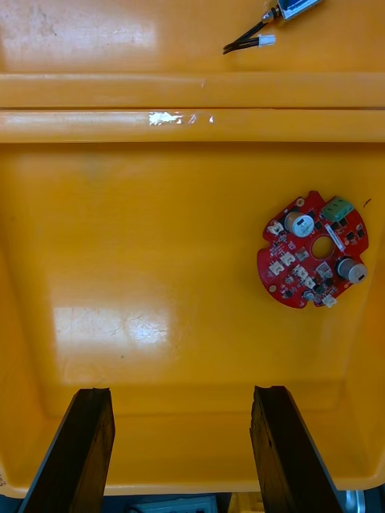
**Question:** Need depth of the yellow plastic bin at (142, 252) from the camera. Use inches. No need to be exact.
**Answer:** Somewhere near 10 in.

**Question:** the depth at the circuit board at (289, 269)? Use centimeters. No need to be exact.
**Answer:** 24 cm.

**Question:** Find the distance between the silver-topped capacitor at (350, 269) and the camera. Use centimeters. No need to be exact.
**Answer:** It's 24 cm away.

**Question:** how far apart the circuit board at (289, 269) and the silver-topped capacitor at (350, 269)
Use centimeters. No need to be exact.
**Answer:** That's roughly 5 cm.

